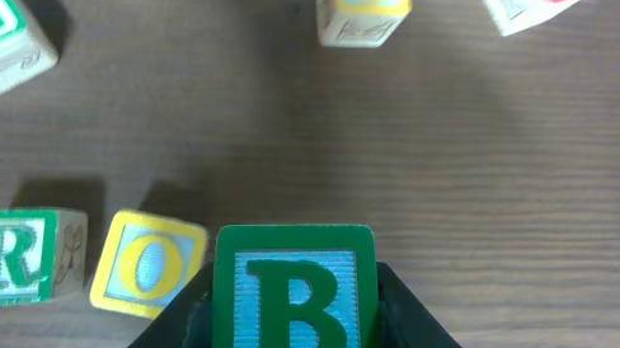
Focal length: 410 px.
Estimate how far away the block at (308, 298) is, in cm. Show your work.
Real size ≈ 3.1 cm
Edge pixels: (212, 298), (377, 298)
Apparent size = 377 − 212 = 165 px
Distance from the camera = focal length × real size / apparent size = 410 × 3.1 / 165 = 7.7 cm
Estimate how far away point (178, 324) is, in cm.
6.9
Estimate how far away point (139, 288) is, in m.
0.127
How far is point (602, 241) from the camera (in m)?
0.188
